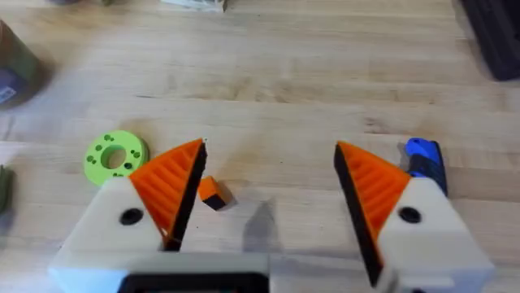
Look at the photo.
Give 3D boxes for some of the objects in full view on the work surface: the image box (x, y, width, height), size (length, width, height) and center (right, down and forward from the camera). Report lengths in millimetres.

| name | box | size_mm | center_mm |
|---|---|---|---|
| orange and black block | [198, 176, 34, 35] | [36, 26, 80] | [-59, 62, 388] |
| green plastic ring | [84, 130, 65, 56] | [92, 71, 20] | [-213, 13, 447] |

